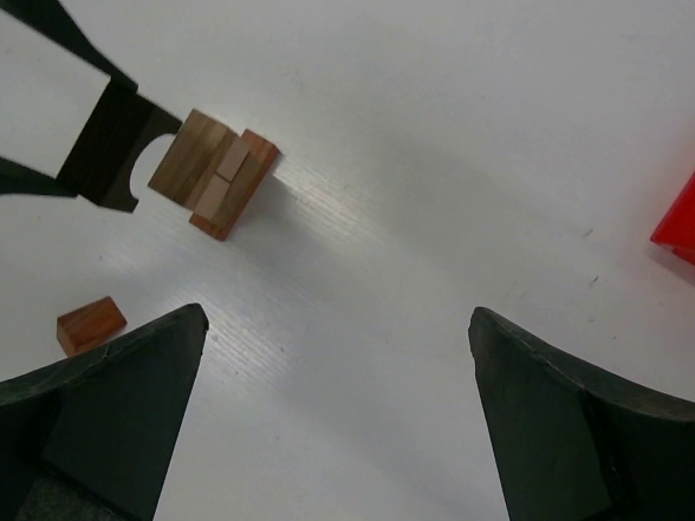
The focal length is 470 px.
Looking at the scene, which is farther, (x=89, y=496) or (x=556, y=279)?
(x=556, y=279)

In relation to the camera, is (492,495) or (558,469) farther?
(492,495)

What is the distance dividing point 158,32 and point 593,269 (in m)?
0.416

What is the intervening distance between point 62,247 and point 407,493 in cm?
35.0

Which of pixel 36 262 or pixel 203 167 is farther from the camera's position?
pixel 36 262

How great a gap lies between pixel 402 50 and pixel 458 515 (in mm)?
364

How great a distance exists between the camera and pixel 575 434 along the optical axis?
77 millimetres

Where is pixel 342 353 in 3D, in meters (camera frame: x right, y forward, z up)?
(-0.004, 0.361, -0.072)

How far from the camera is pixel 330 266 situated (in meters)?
0.369

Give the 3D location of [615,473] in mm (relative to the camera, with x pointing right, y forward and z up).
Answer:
(38, 65, -30)

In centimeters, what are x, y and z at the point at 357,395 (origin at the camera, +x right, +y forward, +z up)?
(0.8, 35.6, -10.3)

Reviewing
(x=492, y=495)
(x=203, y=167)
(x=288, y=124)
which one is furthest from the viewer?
(x=288, y=124)

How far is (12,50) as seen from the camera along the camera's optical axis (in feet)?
1.408

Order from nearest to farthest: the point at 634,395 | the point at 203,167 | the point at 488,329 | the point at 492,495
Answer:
the point at 634,395 → the point at 488,329 → the point at 203,167 → the point at 492,495

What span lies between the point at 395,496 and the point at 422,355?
10.7cm

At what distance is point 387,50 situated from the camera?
0.381 m

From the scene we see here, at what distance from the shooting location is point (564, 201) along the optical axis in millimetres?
350

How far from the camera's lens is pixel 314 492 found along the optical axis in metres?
0.353

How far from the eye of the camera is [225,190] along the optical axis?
13.24 inches

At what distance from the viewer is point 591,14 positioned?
1.188 feet

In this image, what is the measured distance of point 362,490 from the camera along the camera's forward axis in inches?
13.70

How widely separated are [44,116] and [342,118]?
0.895ft

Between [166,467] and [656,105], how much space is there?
1.320ft
